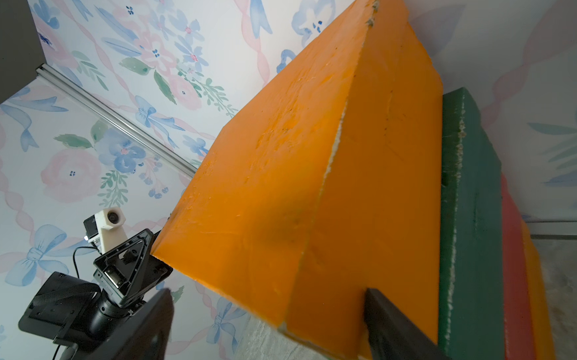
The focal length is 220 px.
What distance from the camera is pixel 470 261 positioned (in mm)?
171

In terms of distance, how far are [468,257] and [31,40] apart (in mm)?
907

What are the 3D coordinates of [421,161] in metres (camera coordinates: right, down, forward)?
(0.094, -0.013, 0.166)

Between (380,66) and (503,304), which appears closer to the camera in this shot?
(380,66)

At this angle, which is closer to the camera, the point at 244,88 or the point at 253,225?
the point at 253,225

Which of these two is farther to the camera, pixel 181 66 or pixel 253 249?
pixel 181 66

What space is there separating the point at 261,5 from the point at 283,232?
31.6 cm

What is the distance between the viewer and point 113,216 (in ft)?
1.117

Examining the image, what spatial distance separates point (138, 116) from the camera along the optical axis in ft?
2.148

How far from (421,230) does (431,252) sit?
0.055ft

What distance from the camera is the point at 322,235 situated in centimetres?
9.3

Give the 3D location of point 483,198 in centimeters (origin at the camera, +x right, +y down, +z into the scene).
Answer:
(16.8, 1.5, 20.6)

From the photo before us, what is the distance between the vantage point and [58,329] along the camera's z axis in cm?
29.7

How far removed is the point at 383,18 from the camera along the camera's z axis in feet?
0.548

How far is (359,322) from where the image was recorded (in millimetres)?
96

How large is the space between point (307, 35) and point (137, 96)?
1.661 feet

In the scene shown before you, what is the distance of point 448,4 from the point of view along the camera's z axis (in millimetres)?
234

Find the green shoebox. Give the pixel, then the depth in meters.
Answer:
(468,216), 0.180 meters
